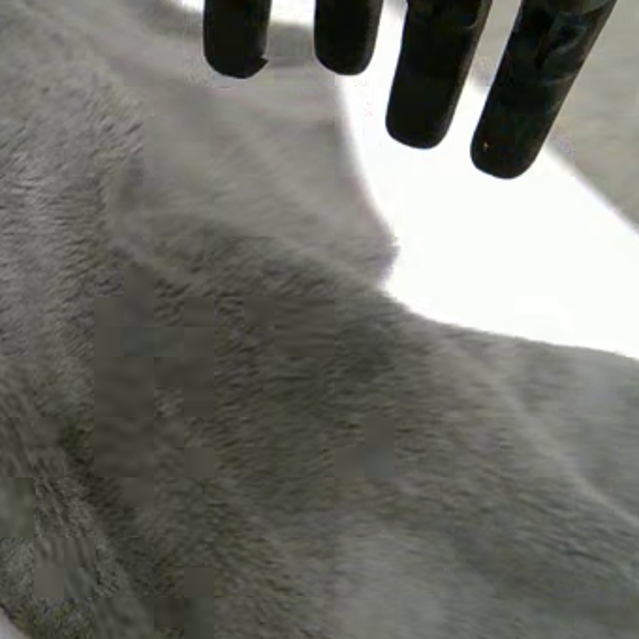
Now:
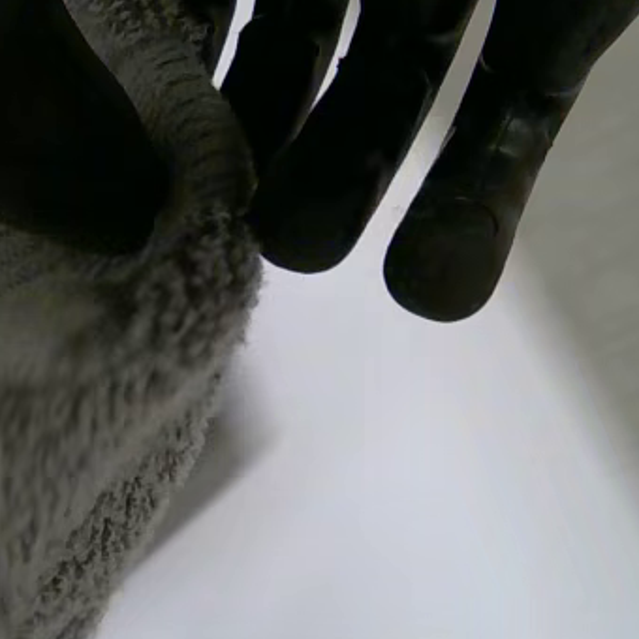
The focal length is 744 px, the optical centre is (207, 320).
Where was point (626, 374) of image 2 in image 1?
out of view
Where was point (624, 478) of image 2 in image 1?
out of view
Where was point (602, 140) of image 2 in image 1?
out of view
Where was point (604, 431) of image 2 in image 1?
out of view
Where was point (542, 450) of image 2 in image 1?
out of view
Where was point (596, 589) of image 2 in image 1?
out of view
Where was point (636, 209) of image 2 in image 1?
out of view
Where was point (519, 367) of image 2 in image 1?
out of view
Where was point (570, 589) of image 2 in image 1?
out of view
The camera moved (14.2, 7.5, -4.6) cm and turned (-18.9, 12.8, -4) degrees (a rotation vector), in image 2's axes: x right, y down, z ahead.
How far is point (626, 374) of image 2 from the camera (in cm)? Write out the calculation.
In image 1: out of view, so can't triangulate
Depth ~ 58.7 cm
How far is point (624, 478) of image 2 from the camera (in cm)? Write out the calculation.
In image 1: out of view, so can't triangulate
Depth ~ 61.3 cm
